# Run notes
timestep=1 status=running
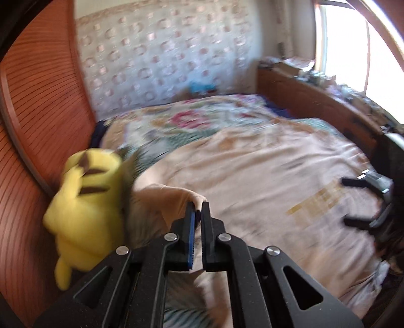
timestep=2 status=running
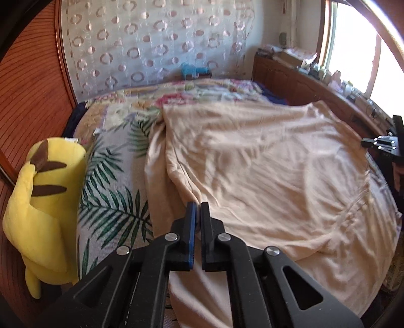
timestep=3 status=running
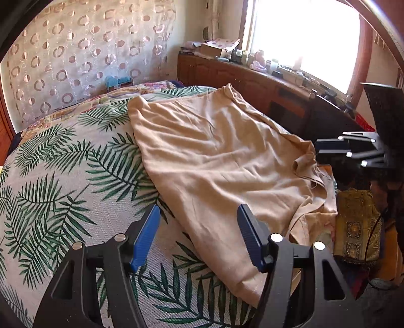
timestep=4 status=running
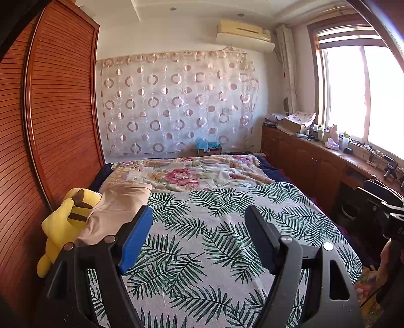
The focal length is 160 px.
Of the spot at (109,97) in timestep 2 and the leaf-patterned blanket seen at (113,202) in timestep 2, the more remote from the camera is the spot at (109,97) in timestep 2.
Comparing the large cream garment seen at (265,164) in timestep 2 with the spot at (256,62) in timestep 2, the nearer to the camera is the large cream garment seen at (265,164) in timestep 2.
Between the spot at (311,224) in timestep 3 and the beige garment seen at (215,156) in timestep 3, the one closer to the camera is the spot at (311,224) in timestep 3.
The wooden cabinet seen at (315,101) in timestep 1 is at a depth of 107.0 centimeters.
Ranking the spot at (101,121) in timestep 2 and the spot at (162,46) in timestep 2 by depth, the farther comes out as the spot at (162,46) in timestep 2.
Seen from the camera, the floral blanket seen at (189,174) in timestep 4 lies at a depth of 116.5 centimeters.
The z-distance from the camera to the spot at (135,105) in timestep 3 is 25.9 centimeters.
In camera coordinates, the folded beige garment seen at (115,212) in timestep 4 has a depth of 35.9 centimeters.
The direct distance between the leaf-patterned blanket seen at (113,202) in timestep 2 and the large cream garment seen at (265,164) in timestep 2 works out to 18.4 centimeters.
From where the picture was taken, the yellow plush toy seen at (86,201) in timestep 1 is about 27.6 centimeters away.
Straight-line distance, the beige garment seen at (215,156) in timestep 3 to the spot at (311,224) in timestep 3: 14.8 centimeters.
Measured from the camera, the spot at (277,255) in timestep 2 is 6.0 centimeters away.
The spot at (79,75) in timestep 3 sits 106.2 centimeters from the camera.
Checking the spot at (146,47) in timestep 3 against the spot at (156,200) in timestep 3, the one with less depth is the spot at (156,200) in timestep 3.
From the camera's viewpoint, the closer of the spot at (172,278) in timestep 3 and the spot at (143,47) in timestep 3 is the spot at (172,278) in timestep 3.
